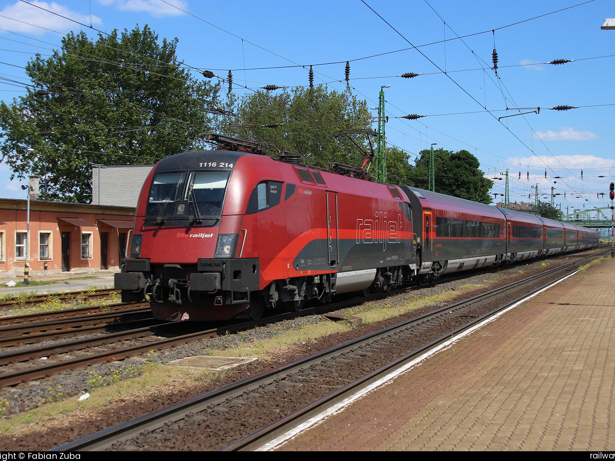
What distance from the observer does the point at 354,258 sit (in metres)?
15.0

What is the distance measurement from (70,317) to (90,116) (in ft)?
117

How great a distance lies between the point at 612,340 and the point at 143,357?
894 cm

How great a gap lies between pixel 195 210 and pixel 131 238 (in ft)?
6.38

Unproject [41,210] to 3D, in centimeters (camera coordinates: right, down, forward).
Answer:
(-1347, -103, 2580)

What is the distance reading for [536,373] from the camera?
7605mm

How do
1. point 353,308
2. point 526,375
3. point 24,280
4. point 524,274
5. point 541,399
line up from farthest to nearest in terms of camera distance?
1. point 524,274
2. point 24,280
3. point 353,308
4. point 526,375
5. point 541,399

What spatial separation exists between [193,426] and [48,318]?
8.91 m

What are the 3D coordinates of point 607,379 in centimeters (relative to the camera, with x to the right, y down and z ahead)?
(424, 211, 716)

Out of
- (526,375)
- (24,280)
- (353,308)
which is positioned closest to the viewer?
(526,375)

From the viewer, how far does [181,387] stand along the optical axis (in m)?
7.13

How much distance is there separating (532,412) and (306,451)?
2.74 metres

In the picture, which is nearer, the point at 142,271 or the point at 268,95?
the point at 142,271

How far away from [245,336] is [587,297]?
1334 cm

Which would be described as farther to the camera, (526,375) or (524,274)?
(524,274)

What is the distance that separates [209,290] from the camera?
31.8 feet

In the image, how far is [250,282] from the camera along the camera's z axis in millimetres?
10460

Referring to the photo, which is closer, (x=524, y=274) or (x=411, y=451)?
(x=411, y=451)

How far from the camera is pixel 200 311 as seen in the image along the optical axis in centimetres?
1082

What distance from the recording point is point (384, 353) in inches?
373

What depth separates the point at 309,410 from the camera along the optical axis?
6086 mm

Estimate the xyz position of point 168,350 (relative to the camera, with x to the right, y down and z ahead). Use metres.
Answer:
(-2.54, 2.20, 9.33)

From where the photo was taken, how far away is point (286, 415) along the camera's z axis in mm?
5896
